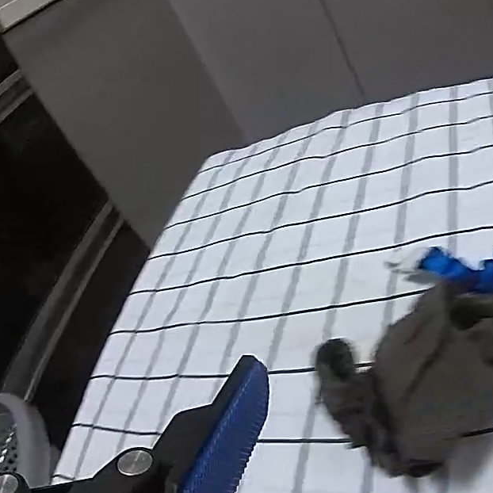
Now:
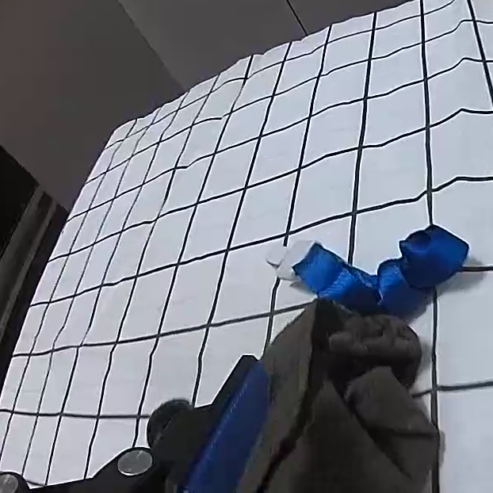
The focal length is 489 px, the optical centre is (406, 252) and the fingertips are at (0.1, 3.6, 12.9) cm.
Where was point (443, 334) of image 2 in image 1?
out of view
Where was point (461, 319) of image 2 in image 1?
out of view
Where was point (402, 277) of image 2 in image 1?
out of view
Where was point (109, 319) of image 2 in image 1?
[229, 303]
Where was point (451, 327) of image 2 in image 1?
out of view
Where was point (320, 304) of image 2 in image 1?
[444, 282]
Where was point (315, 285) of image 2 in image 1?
[438, 272]
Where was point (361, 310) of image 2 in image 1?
[469, 289]
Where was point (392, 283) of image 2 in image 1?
[490, 273]
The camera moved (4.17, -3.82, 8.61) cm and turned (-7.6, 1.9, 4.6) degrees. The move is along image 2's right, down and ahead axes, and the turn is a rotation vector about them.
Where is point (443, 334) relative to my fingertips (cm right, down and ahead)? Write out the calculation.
Same point in image 1: out of view, so can't triangulate
Depth ≈ 17.6 cm
Right of the camera = (x - centre x) * depth / focal length = (443 - 406) * 17.6 / 489 = 1.3 cm
Down from the camera = (y - centre y) * depth / focal length = (334 - 252) * 17.6 / 489 = 3.0 cm
From the fingertips = (right, down, depth) - fingertips = (1.3, 3.0, 17.6) - (0.1, 3.6, 12.9) = (1.2, -0.6, 4.7) cm
Is that point where the fingertips would close? no
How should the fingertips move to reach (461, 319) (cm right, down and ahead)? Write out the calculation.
Same point in image 1: out of view, so can't triangulate
Depth ≈ 17.7 cm
Right of the camera = (x - centre x) * depth / focal length = (461 - 406) * 17.7 / 489 = 2.0 cm
Down from the camera = (y - centre y) * depth / focal length = (319 - 252) * 17.7 / 489 = 2.4 cm
From the fingertips = (right, down, depth) - fingertips = (2.0, 2.4, 17.7) - (0.1, 3.6, 12.9) = (1.9, -1.2, 4.8) cm
Is that point where the fingertips would close? no
